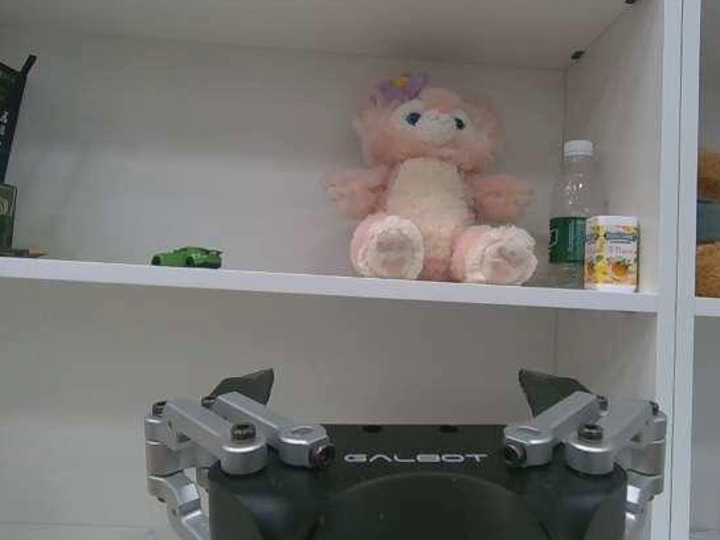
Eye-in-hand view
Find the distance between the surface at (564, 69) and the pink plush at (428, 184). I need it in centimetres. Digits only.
32.4
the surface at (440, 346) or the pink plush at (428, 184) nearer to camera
pink plush at (428, 184)
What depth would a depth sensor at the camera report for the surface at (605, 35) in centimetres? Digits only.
62.8
